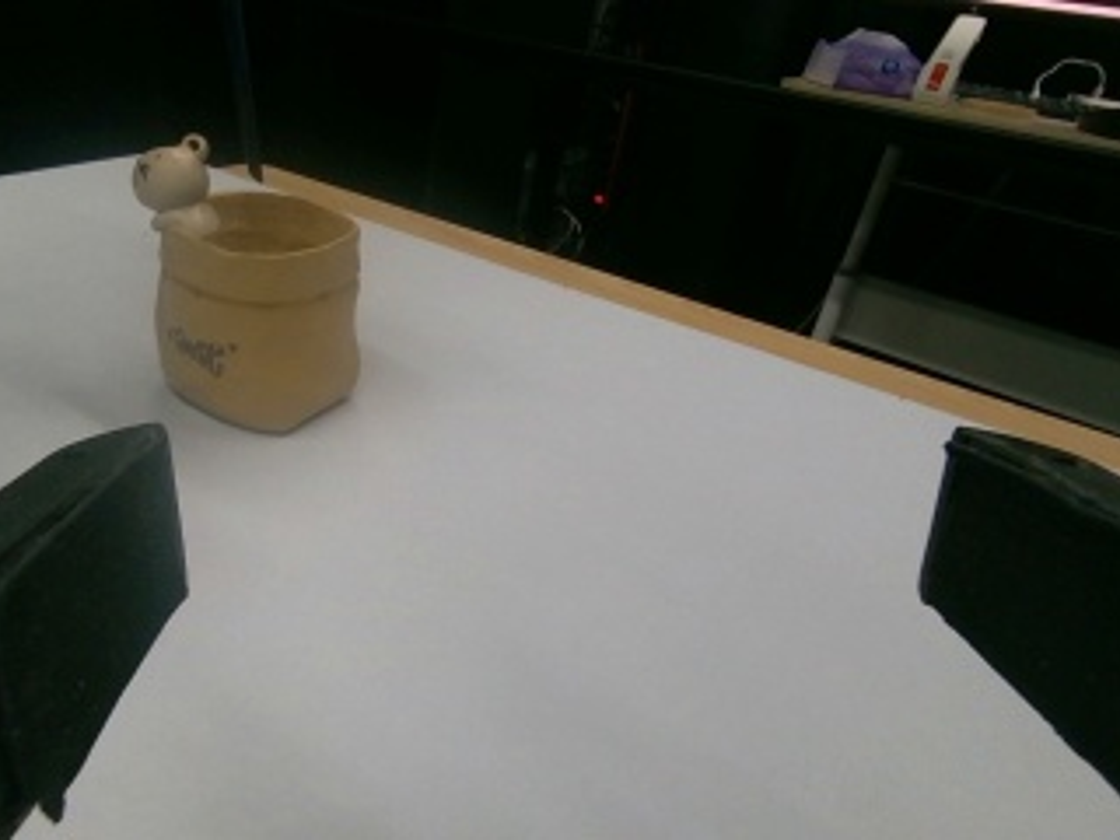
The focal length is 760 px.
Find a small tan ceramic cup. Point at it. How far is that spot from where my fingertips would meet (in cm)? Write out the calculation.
Where the fingertips would meet: at (541, 464), depth ≈ 11.2 cm
Small tan ceramic cup: at (257, 281), depth ≈ 27.2 cm
Forward = object depth - fingertip depth = 27.2 - 11.2 = 16.0 cm
Right of the fingertips ≈ -8.9 cm
Down from the fingertips ≈ -5.6 cm
Straight-line distance = √(forward² + right² + down²) = √(16.0² + (-8.9)² + (-5.6)²) = 19.1 cm
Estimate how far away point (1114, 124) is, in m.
0.99
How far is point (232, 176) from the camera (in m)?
0.62
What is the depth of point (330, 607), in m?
0.23
